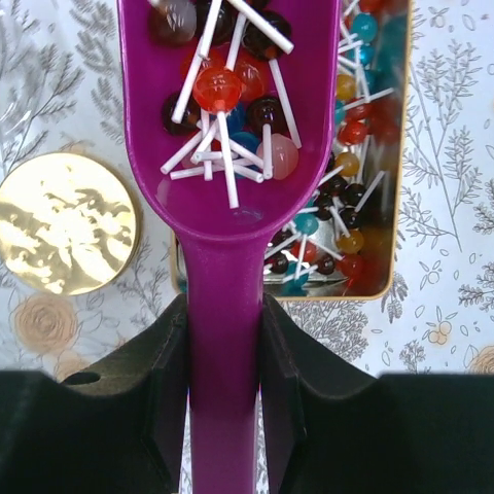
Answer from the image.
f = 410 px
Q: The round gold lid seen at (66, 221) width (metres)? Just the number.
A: 0.082
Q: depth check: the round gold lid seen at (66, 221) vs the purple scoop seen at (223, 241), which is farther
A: round gold lid
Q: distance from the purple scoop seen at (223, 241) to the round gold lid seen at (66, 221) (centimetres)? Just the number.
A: 15.4
